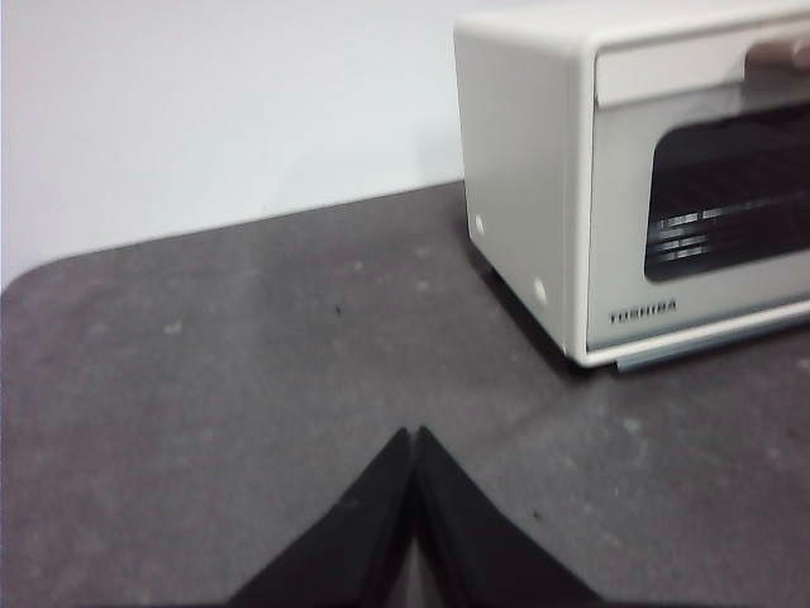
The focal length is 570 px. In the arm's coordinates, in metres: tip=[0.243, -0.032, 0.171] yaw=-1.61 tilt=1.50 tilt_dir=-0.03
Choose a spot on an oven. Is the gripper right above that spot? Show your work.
Oven: at (525, 166)
Spot straight below the gripper: below the picture
Offset right in the picture ≈ 0.065 m
Offset up in the picture ≈ 0.243 m
Picture right, in the arm's axes = (cos(yaw), sin(yaw)) = (cos(-1.61), sin(-1.61)) = (-0.039, -0.999)
Picture up, in the arm's axes = (-sin(yaw), cos(yaw)) = (0.999, -0.039)
Move = offset right × picture right + offset up × picture up = 0.065 × (-0.039, -0.999) + 0.243 × (0.999, -0.039) = (0.240, -0.074) m
Target = tip + move = (0.243, -0.032) + (0.240, -0.074) = (0.483, -0.106) m
Distance to move = √(0.240² + (-0.074)²) = 0.251 m
Lined up (within 0.02 m)? 0.251 ≥ 0.02, so no
